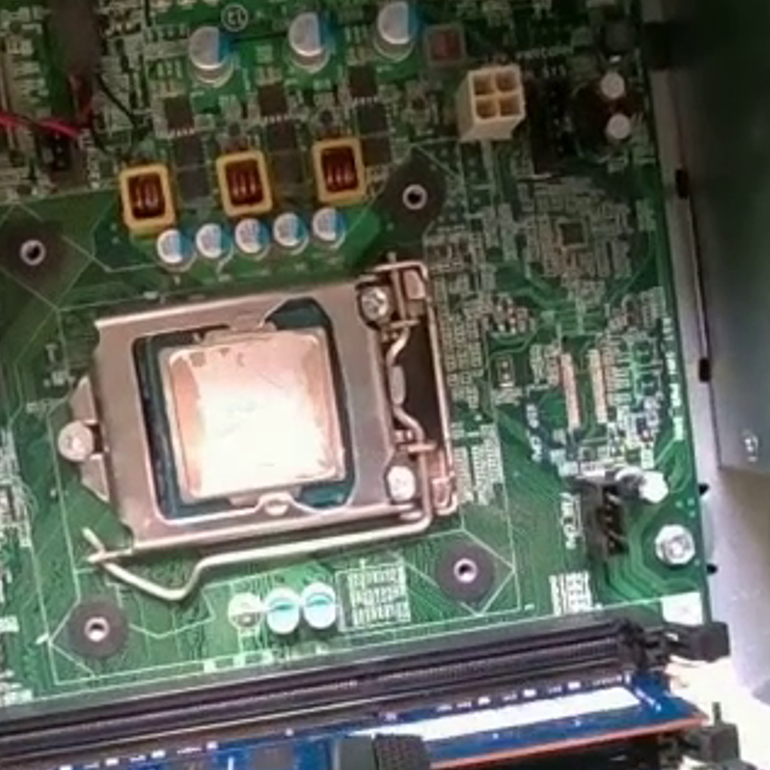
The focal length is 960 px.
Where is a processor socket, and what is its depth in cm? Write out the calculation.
Position in the image: (275, 423)
Edges: (78, 469), (446, 403)
Size in pixels = sqrt((446 - 78)**2 + (469 - 403)**2) = 374 px
True size ~ 7.3 cm
Depth = focal length * true size / size in pixels = 960 * 7.3 / 374 = 18.7 cm
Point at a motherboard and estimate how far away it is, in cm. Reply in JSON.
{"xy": [144, 282], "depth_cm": 18.6}
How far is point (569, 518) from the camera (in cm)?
19.4
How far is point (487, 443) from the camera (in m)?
0.19
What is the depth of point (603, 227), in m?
0.19
